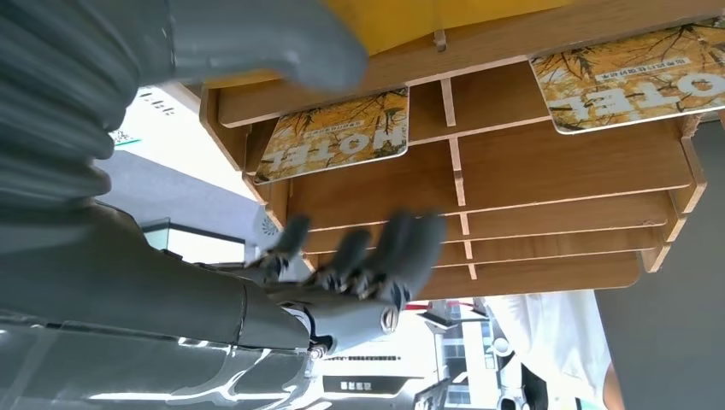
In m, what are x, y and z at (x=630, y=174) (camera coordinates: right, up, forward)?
(0.122, 0.016, 0.166)

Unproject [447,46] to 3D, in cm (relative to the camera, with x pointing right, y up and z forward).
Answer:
(3.1, 5.8, 13.1)

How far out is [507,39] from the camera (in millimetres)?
125

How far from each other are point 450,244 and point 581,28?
0.136 meters

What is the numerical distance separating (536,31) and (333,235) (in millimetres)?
149

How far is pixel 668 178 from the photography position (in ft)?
0.525

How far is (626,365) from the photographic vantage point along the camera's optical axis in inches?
9.70

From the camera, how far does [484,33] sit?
12.8 cm

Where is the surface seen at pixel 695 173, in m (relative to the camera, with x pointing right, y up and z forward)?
(0.144, 0.016, 0.157)

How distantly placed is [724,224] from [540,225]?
0.577 ft

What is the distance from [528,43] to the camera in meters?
0.122

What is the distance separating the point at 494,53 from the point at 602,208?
0.113 meters

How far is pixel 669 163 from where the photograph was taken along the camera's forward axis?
16.2 centimetres

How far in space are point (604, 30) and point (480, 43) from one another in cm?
3.7

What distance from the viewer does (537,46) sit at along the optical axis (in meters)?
0.121

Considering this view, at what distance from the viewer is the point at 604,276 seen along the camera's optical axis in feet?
0.715

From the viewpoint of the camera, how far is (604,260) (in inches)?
8.59
